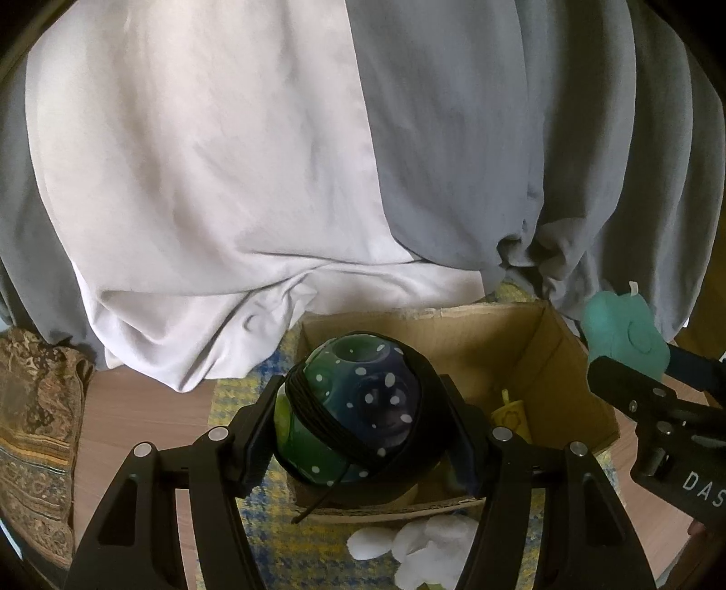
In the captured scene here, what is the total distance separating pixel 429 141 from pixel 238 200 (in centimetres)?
21.7

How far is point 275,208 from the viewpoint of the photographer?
0.27m

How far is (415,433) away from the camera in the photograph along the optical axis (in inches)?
2.75

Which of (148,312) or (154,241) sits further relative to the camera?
(148,312)

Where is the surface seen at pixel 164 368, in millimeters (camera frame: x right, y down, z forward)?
(-248, 77, 287)

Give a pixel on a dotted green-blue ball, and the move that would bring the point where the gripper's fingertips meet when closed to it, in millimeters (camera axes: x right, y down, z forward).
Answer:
[359,400], offset (0, -11, -60)

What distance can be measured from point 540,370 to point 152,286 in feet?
1.34

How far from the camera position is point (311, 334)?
229mm

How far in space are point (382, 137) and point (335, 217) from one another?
11.5cm

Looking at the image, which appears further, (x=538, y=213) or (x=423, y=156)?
(x=538, y=213)

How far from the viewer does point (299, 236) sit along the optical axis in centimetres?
31.2

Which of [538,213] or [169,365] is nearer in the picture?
[169,365]

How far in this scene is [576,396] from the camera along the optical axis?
18.1cm

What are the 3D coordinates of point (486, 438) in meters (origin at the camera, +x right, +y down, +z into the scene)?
(0.037, 0.038, 0.070)

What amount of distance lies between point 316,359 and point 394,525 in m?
0.23

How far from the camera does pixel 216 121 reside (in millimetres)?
194

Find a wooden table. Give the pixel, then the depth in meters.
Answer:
(136,409), 0.312 meters

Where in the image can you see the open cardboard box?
(536, 345)

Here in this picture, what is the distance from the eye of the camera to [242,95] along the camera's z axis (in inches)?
6.90

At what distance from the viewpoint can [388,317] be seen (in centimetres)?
22.4
